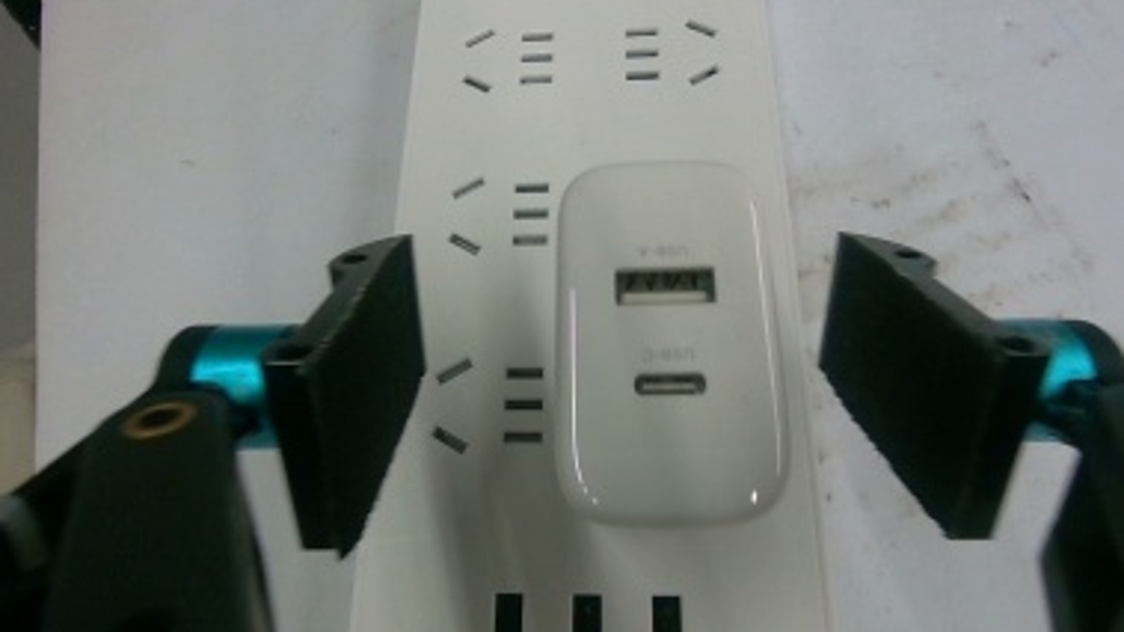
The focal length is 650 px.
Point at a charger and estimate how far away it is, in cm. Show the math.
Location: (671, 345)
Edge pixels: (670, 164), (670, 523)
Apparent size = 523 - 164 = 359 px
Real size ≈ 7.4 cm
Depth = focal length × real size / apparent size = 650 × 7.4 / 359 = 13.4 cm
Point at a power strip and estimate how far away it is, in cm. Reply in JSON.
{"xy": [597, 78], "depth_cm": 15.2}
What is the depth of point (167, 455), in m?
0.063
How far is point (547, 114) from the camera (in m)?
0.149
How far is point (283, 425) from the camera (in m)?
0.073
